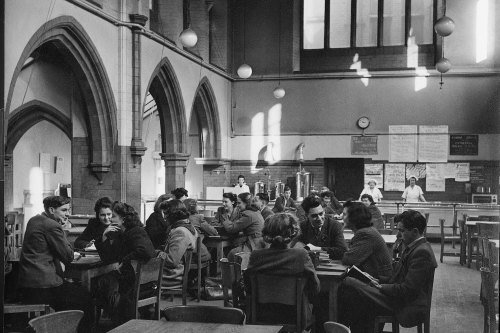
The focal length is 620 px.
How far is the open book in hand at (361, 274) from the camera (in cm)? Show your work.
Endpoints: (346, 270), (378, 281)
Physical span ~ 27.1 cm
Span in pixels = sqrt((378 - 346)**2 + (281 - 270)**2) = 34 px
Distance = focal length * physical span / span in pixels = 620 * 27.1 / 34 = 494.2 cm
